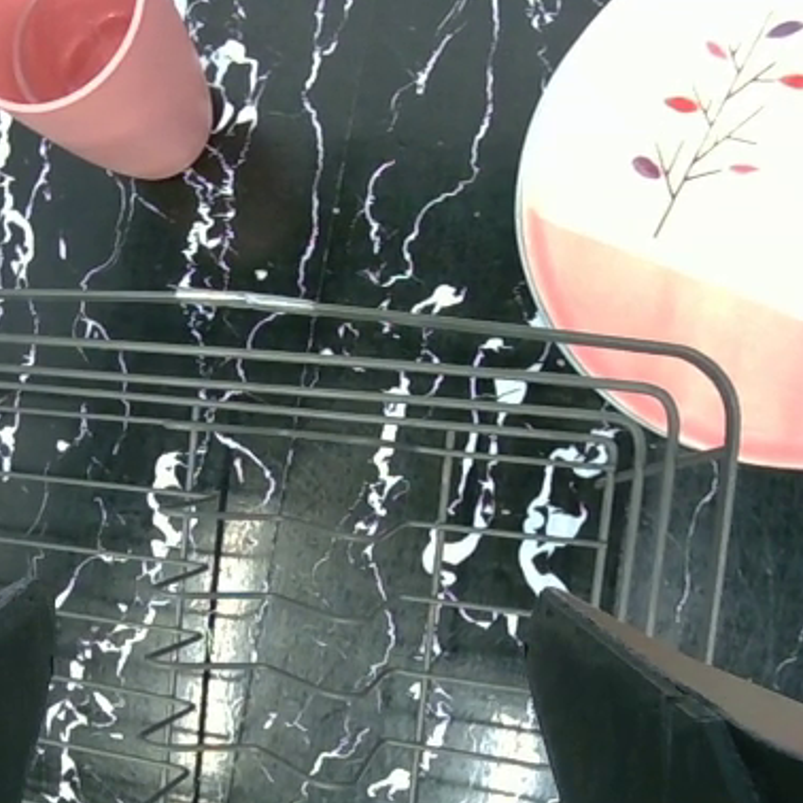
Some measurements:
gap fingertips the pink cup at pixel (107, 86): 212 mm.
